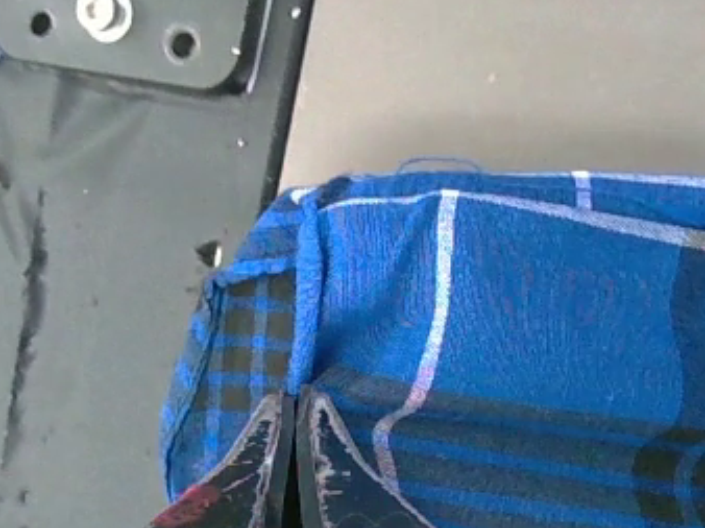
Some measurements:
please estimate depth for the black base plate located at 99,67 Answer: Around 7.9 in
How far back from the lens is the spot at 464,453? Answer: Around 6.4 in
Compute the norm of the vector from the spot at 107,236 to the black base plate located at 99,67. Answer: Around 1.7 in
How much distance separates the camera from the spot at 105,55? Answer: Around 7.9 in
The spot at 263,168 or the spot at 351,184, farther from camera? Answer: The spot at 263,168
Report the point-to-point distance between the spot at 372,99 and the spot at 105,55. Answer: Around 2.6 in
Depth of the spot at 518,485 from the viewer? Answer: Around 6.3 in
